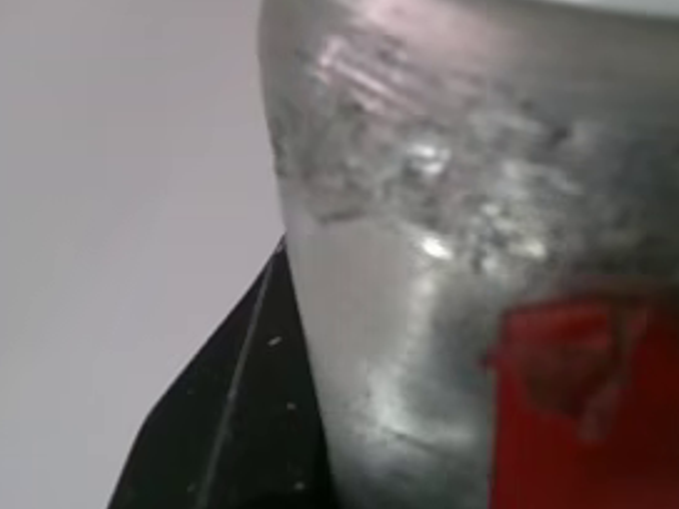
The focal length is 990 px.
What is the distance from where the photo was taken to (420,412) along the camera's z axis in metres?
0.057

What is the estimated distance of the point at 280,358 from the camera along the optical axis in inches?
2.78

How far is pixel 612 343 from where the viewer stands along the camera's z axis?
0.174 feet

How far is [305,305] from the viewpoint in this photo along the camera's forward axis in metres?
0.062

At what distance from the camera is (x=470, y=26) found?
53mm

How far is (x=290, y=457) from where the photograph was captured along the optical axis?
0.063 m

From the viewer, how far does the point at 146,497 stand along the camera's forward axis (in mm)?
63

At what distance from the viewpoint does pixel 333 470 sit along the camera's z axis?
64mm

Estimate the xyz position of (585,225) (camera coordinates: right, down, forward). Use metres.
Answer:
(0.013, -0.002, 0.053)

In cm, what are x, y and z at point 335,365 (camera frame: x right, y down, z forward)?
(0.0, 0.7, 6.0)

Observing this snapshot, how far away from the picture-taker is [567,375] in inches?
2.10
